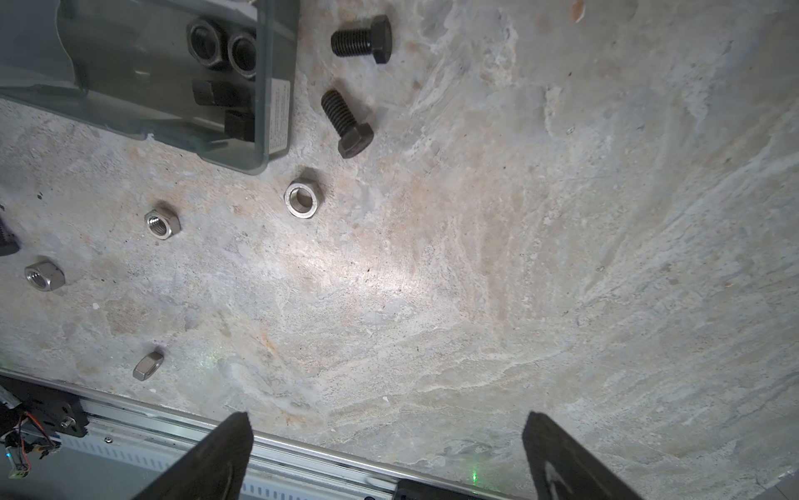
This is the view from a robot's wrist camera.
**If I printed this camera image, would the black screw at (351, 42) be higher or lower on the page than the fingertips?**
Higher.

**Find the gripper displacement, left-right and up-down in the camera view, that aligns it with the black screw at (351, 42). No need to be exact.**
0.02 m left and 0.12 m up.

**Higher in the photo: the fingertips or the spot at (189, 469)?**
The fingertips.

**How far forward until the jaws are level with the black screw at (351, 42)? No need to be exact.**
0.13 m.

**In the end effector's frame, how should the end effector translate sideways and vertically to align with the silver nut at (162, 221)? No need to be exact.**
0.17 m left and 0.02 m up.

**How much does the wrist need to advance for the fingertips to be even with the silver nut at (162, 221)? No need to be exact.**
0.15 m.

